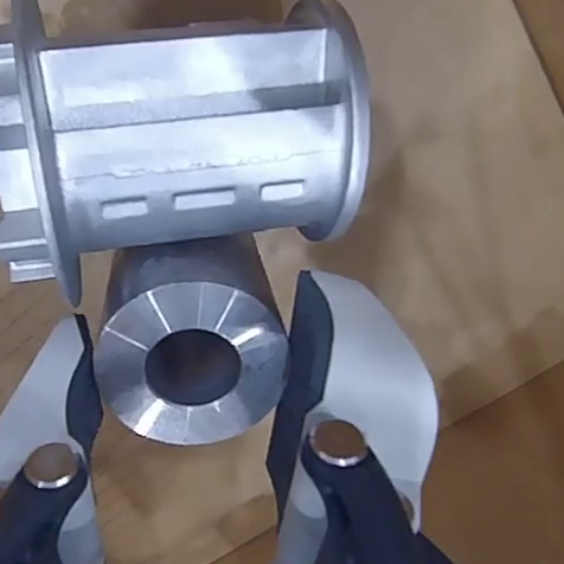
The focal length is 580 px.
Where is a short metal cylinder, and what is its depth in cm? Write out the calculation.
Pixel: (192, 347)
Edge pixels: (95, 354), (284, 331)
Size in the image = sqrt((284 - 95)^2 + (354 - 331)^2) = 190 px
Actual size ≈ 3.3 cm
Distance from the camera = focal length * actual size / size in the image = 580 * 3.3 / 190 = 10.1 cm
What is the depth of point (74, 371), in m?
0.10
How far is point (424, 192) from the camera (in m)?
0.16
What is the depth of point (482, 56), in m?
0.14
